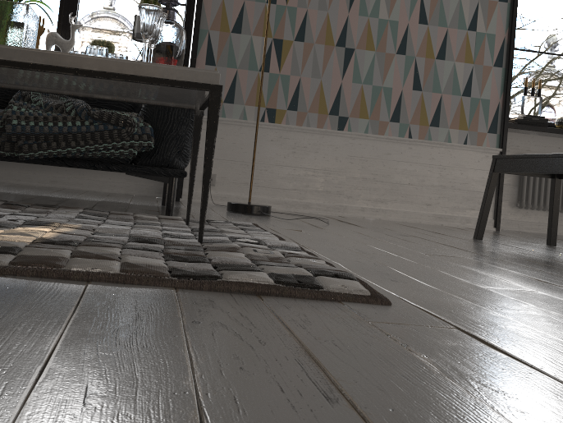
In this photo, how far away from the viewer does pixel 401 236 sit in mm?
3606

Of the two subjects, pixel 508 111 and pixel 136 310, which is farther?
pixel 508 111

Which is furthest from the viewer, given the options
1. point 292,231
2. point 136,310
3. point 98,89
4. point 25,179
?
point 25,179

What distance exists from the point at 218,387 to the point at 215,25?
14.5 ft

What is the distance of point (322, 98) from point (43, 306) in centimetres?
417

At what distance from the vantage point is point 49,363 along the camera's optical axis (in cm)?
79

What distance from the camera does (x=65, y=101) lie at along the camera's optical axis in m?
3.29

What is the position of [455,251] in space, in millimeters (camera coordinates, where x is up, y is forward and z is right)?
(-158, 2972, 700)

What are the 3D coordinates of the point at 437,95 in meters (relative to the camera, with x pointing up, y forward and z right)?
(0.84, 5.24, 1.13)

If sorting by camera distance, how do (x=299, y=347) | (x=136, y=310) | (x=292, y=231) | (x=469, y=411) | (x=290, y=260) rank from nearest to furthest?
(x=469, y=411) < (x=299, y=347) < (x=136, y=310) < (x=290, y=260) < (x=292, y=231)

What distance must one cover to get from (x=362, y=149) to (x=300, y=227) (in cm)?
176

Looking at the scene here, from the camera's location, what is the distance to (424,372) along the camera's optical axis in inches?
36.7

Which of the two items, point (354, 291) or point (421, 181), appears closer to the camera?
point (354, 291)

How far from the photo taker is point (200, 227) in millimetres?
2048

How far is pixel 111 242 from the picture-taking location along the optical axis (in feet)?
5.88

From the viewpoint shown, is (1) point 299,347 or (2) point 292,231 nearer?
(1) point 299,347

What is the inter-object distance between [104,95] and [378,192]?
2.94 metres

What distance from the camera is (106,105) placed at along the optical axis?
3.72 m

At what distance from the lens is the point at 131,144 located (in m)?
3.16

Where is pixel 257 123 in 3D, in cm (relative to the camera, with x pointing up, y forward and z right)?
(51, 421, -14)

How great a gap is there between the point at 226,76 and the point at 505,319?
3.83 meters

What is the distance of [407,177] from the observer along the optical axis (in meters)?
5.23

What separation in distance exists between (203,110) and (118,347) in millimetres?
1893
